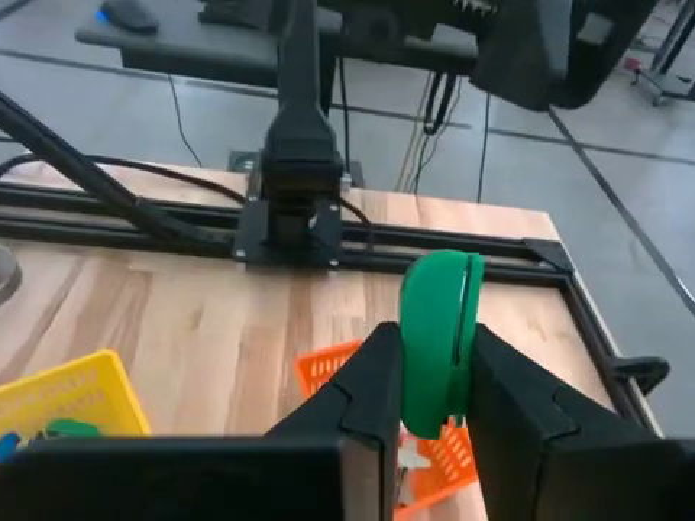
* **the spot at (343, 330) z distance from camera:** 52 cm
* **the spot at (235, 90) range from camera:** 279 cm
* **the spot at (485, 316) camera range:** 56 cm
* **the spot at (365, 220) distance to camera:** 62 cm
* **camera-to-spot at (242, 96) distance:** 275 cm
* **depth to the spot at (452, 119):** 305 cm
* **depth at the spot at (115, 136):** 223 cm
